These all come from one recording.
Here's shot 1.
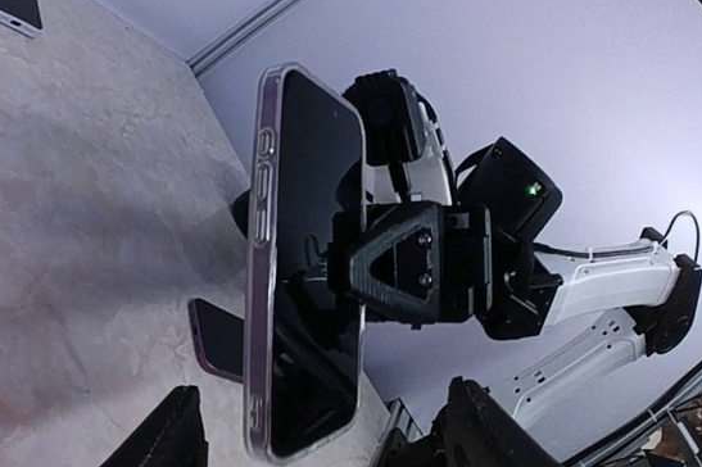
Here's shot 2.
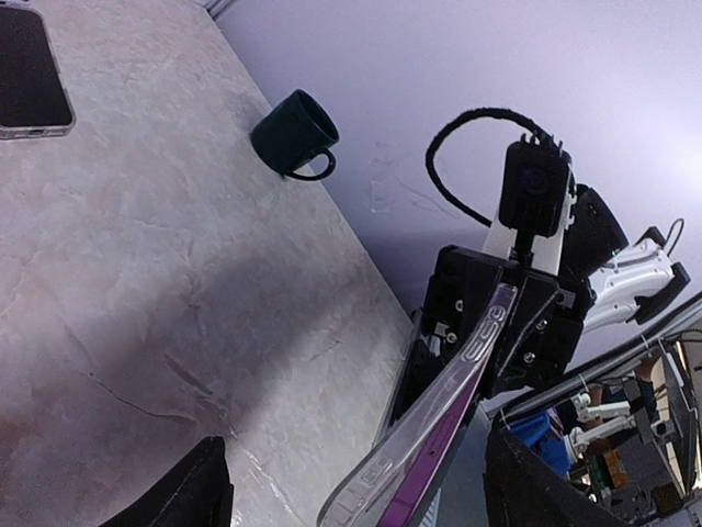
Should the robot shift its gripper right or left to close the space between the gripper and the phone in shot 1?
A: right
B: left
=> B
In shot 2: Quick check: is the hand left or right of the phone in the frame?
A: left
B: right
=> B
